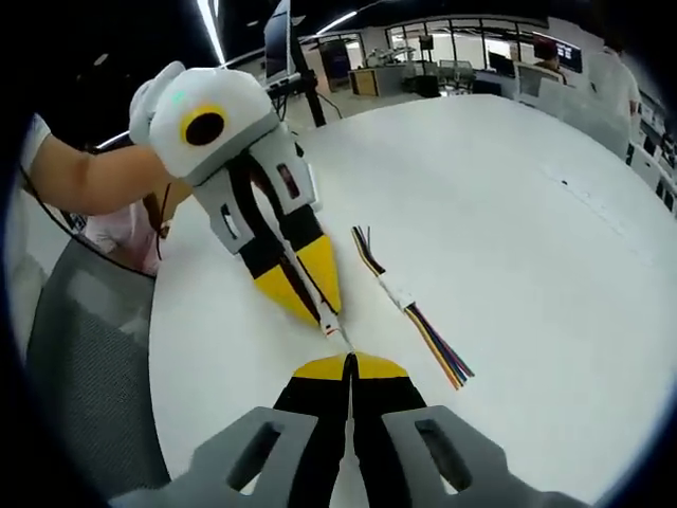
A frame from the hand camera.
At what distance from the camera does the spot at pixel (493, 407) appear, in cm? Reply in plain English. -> The spot at pixel (493, 407) is at a depth of 9.1cm.
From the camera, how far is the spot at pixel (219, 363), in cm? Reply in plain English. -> The distance between the lens and the spot at pixel (219, 363) is 15.0cm.
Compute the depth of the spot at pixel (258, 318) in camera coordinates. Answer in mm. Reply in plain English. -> The depth of the spot at pixel (258, 318) is 173mm.
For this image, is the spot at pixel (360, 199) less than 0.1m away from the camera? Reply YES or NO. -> NO.
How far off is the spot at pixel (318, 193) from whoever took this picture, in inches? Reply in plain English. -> The camera is separated from the spot at pixel (318, 193) by 10.8in.
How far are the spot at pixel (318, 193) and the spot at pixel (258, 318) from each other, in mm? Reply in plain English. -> As the crow flies, the spot at pixel (318, 193) to the spot at pixel (258, 318) is 172mm.
